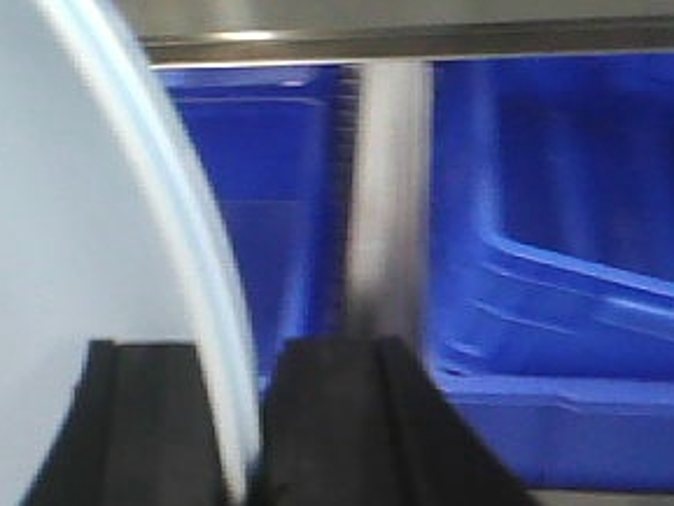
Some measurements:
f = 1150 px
Pixel (600, 246): less than 200 centimetres from camera?
Answer: yes
Pixel (304, 306): less than 240 centimetres from camera?
Answer: yes
Pixel (54, 308): less than 20 centimetres from camera?
Answer: yes
Pixel (274, 183): less than 90 centimetres from camera?
Answer: no
